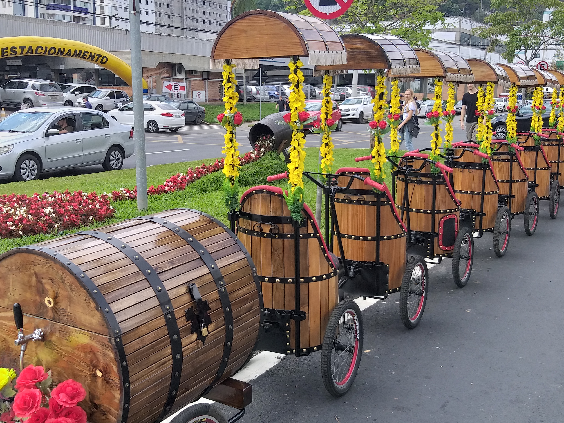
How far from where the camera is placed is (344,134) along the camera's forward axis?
95.2 feet

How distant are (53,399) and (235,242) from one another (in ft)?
4.44

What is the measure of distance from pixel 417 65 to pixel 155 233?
12.5 feet

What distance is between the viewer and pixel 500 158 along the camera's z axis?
8976mm

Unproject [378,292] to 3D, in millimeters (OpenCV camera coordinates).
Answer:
(831, 698, 5567)

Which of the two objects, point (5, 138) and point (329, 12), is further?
point (5, 138)

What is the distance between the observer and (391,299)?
6.70 meters

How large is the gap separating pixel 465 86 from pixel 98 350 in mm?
47174

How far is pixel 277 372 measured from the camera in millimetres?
4930

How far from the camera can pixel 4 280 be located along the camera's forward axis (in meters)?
2.96

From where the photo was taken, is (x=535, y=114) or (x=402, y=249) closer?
(x=402, y=249)

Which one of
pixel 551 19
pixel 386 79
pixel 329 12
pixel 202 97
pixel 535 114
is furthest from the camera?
pixel 202 97

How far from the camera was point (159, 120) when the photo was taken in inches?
1141

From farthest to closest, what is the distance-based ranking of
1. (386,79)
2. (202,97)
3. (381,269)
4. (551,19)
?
(202,97)
(551,19)
(386,79)
(381,269)

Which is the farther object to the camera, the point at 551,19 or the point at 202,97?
the point at 202,97

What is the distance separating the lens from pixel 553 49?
40.1 metres

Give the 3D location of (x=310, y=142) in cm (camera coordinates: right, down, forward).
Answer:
(109, -262, 2453)

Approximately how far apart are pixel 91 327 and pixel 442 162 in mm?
6027

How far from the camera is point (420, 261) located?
19.2 feet

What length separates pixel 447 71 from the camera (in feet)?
25.5

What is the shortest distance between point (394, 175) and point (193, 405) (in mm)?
4288

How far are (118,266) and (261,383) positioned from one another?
2163mm

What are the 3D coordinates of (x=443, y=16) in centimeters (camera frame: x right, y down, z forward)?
(663, -801, 2659)
